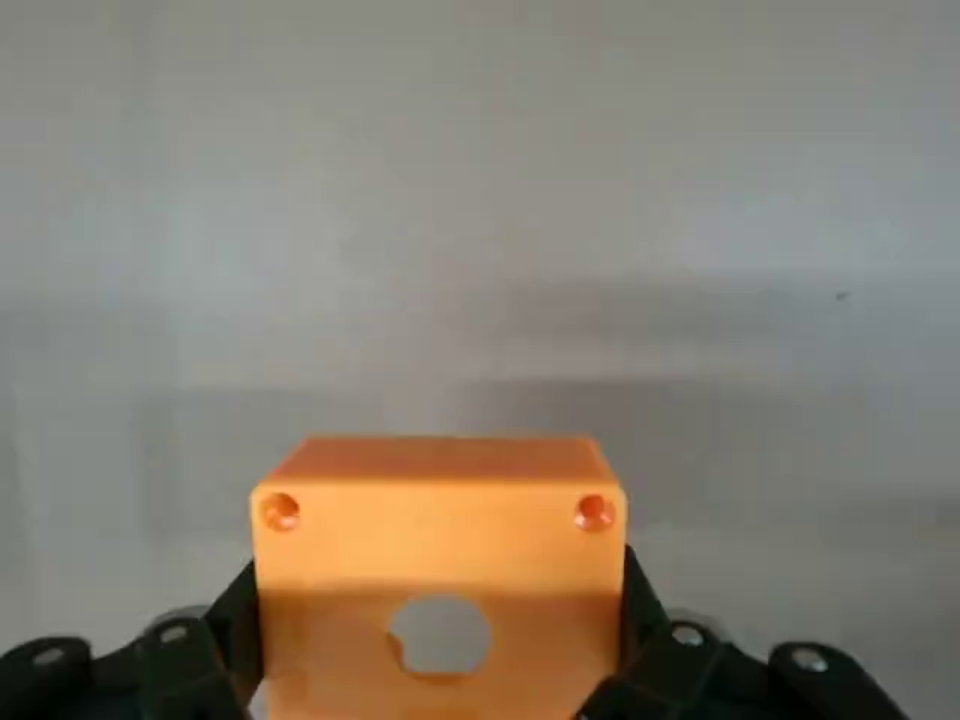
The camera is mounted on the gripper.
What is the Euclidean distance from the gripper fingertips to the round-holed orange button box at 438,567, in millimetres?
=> around 40 millimeters
